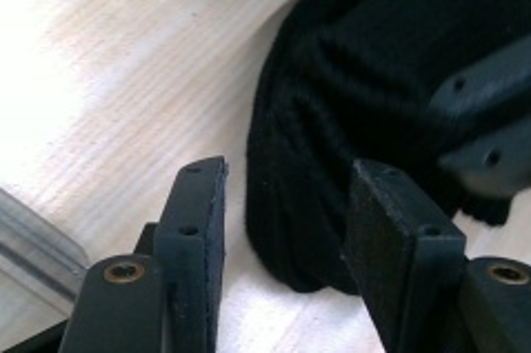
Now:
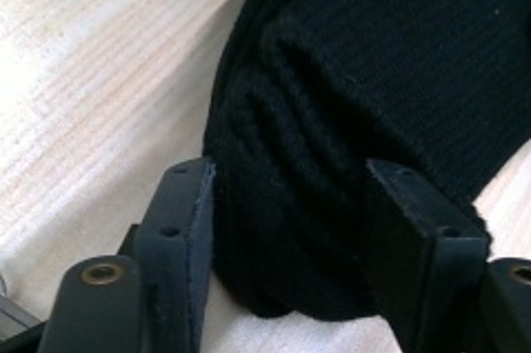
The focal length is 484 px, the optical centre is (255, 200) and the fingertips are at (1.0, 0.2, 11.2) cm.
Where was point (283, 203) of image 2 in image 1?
[320, 191]
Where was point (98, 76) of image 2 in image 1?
[158, 88]
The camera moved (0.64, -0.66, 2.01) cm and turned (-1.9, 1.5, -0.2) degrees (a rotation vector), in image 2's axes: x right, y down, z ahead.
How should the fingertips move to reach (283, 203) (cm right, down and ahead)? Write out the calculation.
Same point in image 1: (320, 191)
Lens distortion: small
With the camera's turn undone = (320, 191) rotated by (1.9, -1.5, 0.2) degrees = (307, 175)
Shift in y = 175 - 203 = -28 px
Pixels from centre = 175 - 200 = -25 px
Depth = (focal length · move down - pixels from centre · move ahead) / shift = (484 · (-0.66) - (-25) · 2.01) / (-28) = (-319.44 - (-50.25)) / (-28) = -269.19 / (-28) = 9.6 cm
Right of the camera = (x - centre x) · depth / focal length = (283 - 255) · 9.6 / 484 = 0.6 cm
Down from the camera = (y - centre y) · depth / focal length = (203 - 200) · 9.6 / 484 = 0.1 cm
From the fingertips = (right, down, depth) - fingertips = (0.6, 0.1, 9.6) - (1.0, 0.2, 11.2) = (-0.4, -0.1, -1.6) cm
Would closing now pinch that exact spot? yes
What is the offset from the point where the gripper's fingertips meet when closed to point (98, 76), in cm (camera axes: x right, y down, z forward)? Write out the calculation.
Same point in image 1: (158, 88)
Lens distortion: small
With the camera's turn undone = (158, 88) rotated by (1.9, -1.5, 0.2) degrees = (144, 70)
Shift in x = 144 - 98 = 46 px
Pixels from centre = 144 - 255 = -111 px
Depth = (focal length · move right - pixels from centre · move ahead) / shift = (484 · 0.64 - (-111) · 2.01) / 46 = (309.76 - (-223.11)) / 46 = 532.87 / 46 = 11.6 cm
Right of the camera = (x - centre x) · depth / focal length = (98 - 255) · 11.6 / 484 = -3.8 cm
Down from the camera = (y - centre y) · depth / focal length = (76 - 200) · 11.6 / 484 = -3.0 cm
From the fingertips = (right, down, depth) - fingertips = (-3.8, -3.0, 11.6) - (1.0, 0.2, 11.2) = (-4.8, -3.2, 0.4) cm
Would closing now pinch that exact spot? no
